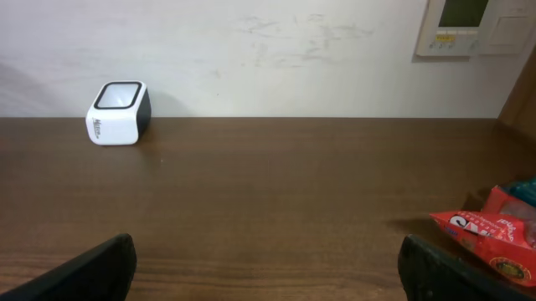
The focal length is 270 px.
the red packet seen at (492, 233) L-R distance from jaws ... Right: 9 inches.
tool tip to the red packet seen at (492, 233) along axis ... 6 inches.
